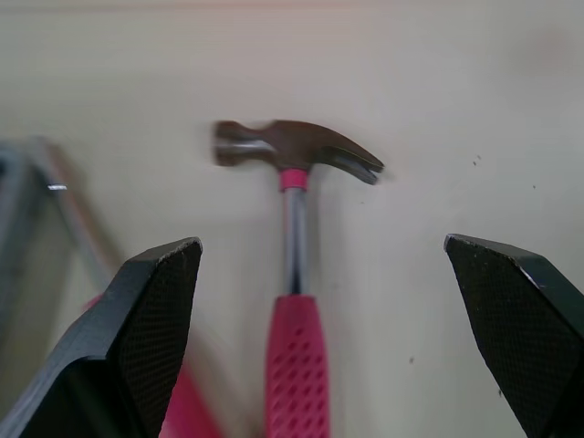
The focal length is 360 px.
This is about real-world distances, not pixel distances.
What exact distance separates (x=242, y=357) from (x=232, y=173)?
7.3 cm

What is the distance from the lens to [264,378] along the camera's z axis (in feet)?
0.380

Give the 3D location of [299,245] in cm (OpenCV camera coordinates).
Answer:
(0.3, 0.9, 13.3)

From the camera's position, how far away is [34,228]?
0.133 metres

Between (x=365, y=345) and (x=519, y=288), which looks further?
(x=365, y=345)

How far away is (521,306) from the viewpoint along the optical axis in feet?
0.229

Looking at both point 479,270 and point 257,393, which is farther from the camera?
point 257,393

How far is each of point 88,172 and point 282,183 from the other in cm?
7.9

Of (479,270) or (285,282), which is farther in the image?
(285,282)

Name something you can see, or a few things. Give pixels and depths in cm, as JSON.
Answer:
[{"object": "screwdriver", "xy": [78, 224], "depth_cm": 13.6}, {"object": "hammer", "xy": [293, 233], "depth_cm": 13.5}]

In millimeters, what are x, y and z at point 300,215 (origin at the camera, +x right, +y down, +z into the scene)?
(3, -2, 139)

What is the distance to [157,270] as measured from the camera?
0.237 feet

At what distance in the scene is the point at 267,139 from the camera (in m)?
0.148

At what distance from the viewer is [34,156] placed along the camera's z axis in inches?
5.71

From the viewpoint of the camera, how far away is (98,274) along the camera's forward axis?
128 mm

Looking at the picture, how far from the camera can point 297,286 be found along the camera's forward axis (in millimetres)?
127

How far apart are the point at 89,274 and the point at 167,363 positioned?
0.072 m

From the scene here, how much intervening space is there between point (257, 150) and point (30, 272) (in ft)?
0.315
